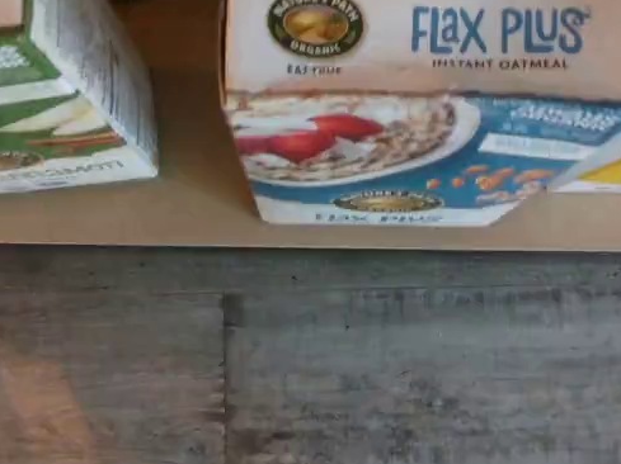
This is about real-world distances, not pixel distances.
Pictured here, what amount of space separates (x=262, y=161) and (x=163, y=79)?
174 millimetres

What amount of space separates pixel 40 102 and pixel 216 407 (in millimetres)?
272

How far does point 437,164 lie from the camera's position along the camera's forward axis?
290mm

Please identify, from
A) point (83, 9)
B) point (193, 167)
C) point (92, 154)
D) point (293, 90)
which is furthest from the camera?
point (193, 167)

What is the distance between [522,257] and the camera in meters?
0.499

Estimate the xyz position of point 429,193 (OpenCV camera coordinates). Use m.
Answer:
(0.051, -0.016, 0.326)

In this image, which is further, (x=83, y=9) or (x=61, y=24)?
(x=83, y=9)

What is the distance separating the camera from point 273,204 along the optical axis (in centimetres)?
35.9

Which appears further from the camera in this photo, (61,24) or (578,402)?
(578,402)

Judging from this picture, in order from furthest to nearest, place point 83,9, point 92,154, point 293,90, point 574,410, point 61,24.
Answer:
point 574,410
point 92,154
point 83,9
point 61,24
point 293,90

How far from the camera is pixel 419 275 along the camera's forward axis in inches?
19.67

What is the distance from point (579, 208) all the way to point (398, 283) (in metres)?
0.124

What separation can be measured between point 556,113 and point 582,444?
32.2cm

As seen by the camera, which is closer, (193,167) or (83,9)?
(83,9)

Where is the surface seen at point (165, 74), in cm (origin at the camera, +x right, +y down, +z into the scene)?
(-8.2, -8.9, 43.5)

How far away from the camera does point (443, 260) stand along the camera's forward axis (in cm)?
50.0

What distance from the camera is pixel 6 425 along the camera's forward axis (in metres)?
0.493

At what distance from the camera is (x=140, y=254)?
502 mm

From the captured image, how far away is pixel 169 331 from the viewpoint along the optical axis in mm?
497

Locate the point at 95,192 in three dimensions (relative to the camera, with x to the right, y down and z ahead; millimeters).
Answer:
(-120, -22, 427)

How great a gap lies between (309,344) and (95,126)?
0.232 meters

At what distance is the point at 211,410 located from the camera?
491mm

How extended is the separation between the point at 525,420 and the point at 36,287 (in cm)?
32.8
